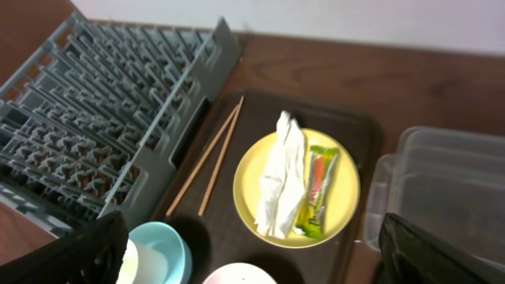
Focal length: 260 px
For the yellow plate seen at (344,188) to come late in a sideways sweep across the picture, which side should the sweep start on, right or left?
left

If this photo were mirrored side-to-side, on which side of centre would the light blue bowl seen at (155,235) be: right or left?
right

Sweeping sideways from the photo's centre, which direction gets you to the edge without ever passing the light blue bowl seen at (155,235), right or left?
right

